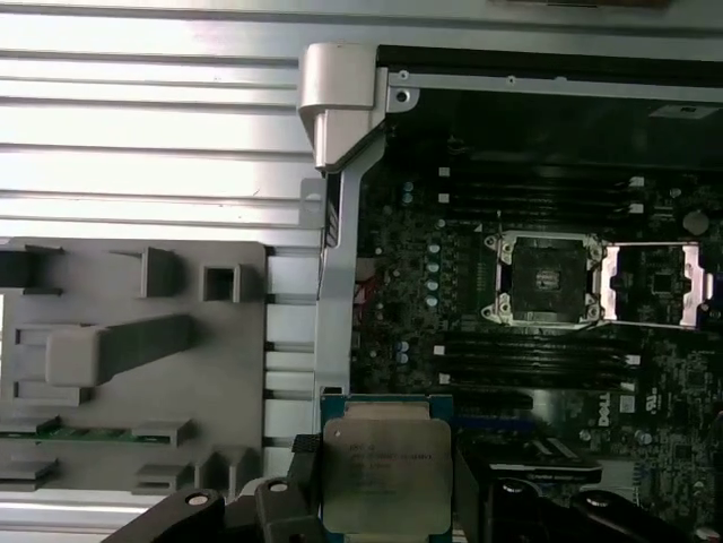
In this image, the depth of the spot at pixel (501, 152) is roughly 33.0 centimetres.
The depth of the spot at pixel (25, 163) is 37.9 centimetres.
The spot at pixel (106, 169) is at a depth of 37.8 centimetres.
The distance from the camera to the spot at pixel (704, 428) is 35.1 centimetres.
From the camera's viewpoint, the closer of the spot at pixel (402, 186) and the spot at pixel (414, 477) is the spot at pixel (414, 477).
